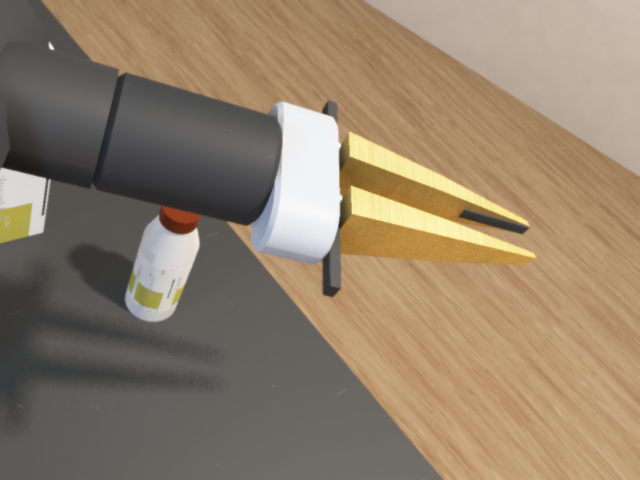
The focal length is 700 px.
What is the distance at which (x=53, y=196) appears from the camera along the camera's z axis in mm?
644

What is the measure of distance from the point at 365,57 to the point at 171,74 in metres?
0.737

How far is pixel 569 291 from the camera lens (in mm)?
1971

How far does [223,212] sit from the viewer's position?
1.083 ft

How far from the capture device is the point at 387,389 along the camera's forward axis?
151.8cm

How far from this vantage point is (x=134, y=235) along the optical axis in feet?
2.131

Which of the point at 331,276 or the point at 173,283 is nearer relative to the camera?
the point at 331,276

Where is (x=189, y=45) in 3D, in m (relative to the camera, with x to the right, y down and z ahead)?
(-0.382, -0.570, 2.062)

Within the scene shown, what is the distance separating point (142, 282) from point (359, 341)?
3.461 feet

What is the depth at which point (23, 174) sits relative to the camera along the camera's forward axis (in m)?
0.546

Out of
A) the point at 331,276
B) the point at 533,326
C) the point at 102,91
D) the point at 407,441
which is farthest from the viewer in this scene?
the point at 533,326

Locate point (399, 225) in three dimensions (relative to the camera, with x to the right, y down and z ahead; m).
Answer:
(0.039, -0.007, 0.346)

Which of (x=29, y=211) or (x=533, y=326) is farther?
(x=533, y=326)

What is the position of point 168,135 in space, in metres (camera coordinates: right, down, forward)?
(-0.066, -0.045, 0.306)

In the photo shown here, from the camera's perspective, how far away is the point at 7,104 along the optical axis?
285 mm

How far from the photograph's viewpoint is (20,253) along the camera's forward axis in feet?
1.945

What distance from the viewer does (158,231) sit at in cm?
53.2

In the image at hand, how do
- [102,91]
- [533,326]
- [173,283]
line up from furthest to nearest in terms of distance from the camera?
[533,326]
[173,283]
[102,91]

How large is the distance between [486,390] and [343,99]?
1007 mm

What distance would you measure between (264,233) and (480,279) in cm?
161.0

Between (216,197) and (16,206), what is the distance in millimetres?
317

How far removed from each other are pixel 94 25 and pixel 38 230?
1522 millimetres
